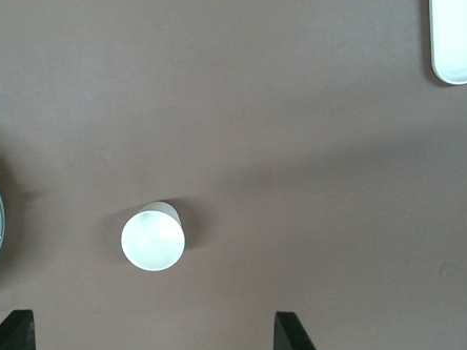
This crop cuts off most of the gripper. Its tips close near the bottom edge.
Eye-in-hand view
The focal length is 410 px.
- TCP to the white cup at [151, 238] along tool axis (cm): 33
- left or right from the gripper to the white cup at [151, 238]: left
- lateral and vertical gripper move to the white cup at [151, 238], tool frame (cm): left 2 / down 4
